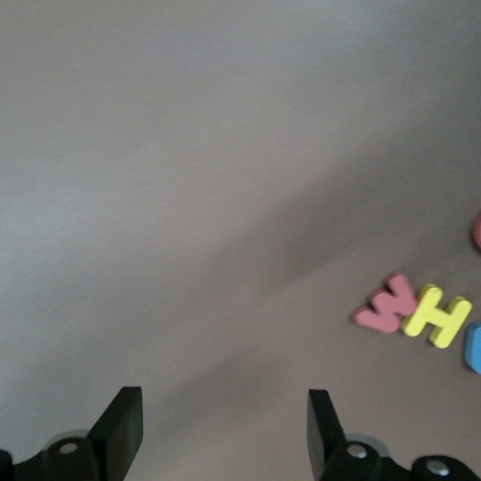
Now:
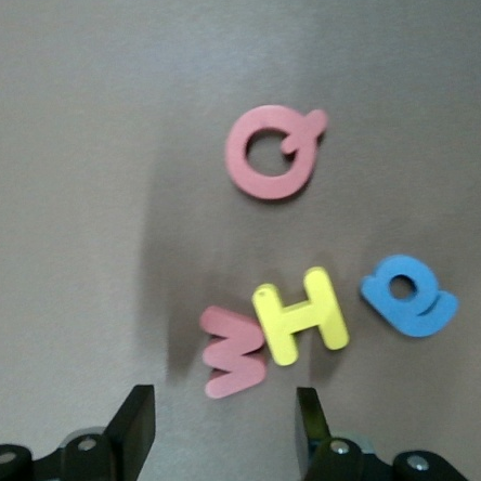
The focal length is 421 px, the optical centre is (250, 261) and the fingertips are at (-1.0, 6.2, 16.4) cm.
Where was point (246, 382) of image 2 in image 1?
[381, 327]
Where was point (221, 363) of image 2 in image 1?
[379, 306]
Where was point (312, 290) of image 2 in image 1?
[456, 310]
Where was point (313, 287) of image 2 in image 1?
[458, 309]
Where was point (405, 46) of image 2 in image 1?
out of view
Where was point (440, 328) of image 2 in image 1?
out of view
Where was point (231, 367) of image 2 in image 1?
[381, 313]
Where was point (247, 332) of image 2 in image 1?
[409, 303]
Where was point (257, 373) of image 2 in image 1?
[391, 327]
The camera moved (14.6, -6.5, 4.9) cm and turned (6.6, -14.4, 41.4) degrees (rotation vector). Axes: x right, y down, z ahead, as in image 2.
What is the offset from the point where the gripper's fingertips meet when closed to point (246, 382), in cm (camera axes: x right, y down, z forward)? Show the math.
In image 1: (381, 327)
Lens distortion: small
With the camera's turn undone = (381, 327) rotated by (-6.6, 14.4, -41.4) degrees = (534, 226)
Disparity in x = 534 - 246 = 288 px
Pixels from centre = 534 - 250 = 284 px
Depth = (focal length * move right - pixels from centre * move ahead) / disparity = (421 * 14.6 - 284 * 4.9) / 288 = (6146.6 - 1391.6) / 288 = 4755 / 288 = 16.5 cm
Right of the camera = (x - centre x) * depth / focal length = (246 - 250) * 16.5 / 421 = -0.2 cm
Down from the camera = (y - centre y) * depth / focal length = (382 - 261) * 16.5 / 421 = 4.7 cm
Offset = (right, down, depth) - fingertips = (-0.2, 4.7, 16.5) - (-1.0, 6.2, 16.4) = (0.8, -1.5, 0.1) cm
Between the fingers? maybe
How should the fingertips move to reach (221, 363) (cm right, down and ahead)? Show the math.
In image 1: (379, 306)
Lens distortion: small
With the camera's turn undone = (379, 306) rotated by (-6.6, 14.4, -41.4) degrees = (514, 210)
Disparity in x = 514 - 221 = 293 px
Pixels from centre = 514 - 250 = 264 px
Depth = (focal length * move right - pixels from centre * move ahead) / disparity = (421 * 14.6 - 264 * 4.9) / 293 = (6146.6 - 1293.6) / 293 = 4853 / 293 = 16.6 cm
Right of the camera = (x - centre x) * depth / focal length = (221 - 250) * 16.6 / 421 = -1.1 cm
Down from the camera = (y - centre y) * depth / focal length = (363 - 261) * 16.6 / 421 = 4.0 cm
Offset = (right, down, depth) - fingertips = (-1.1, 4.0, 16.6) - (-1.0, 6.2, 16.4) = (-0.1, -2.2, 0.2) cm
Between the fingers? no
